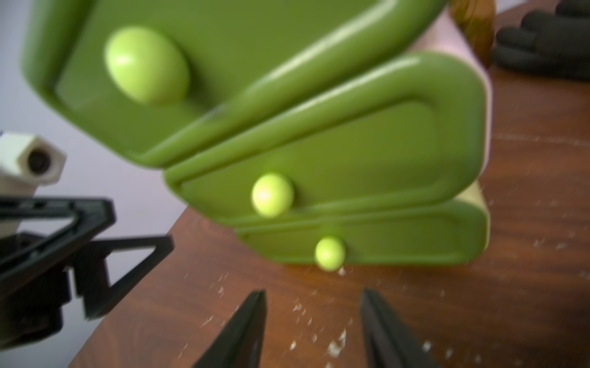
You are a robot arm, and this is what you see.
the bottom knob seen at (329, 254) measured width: 0.9 inches
